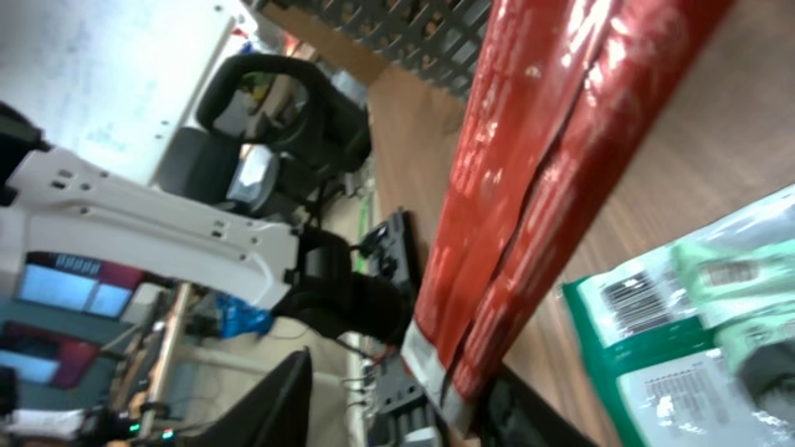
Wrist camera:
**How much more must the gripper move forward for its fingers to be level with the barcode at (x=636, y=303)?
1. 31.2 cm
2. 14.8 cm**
2

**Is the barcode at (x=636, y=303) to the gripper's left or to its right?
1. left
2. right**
2

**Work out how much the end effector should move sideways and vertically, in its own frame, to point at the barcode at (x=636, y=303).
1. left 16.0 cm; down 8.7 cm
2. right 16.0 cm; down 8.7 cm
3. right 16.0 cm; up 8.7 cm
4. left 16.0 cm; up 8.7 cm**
2

